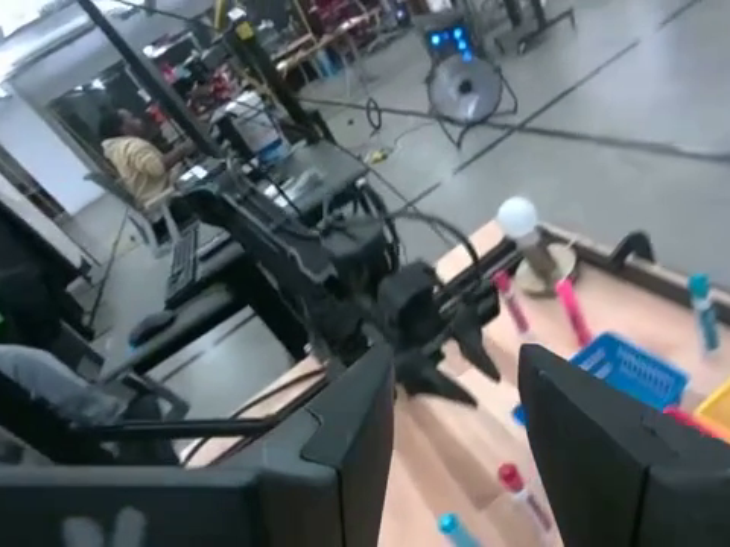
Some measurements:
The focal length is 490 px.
From the camera, how far is point (175, 383)? Tell me briefly.
Somewhere near 2.9 m.
I need to know if point (277, 114) is closer than 0.67 m to the camera. Write 1 for yes and 0 for no.
0
What's the camera depth reading for point (341, 52)? Tell me briefly.
Looks like 6.0 m.
Kindly provide the distance between point (341, 52) and point (175, 383). Tell me briefly.
I'd say 4.5 m.
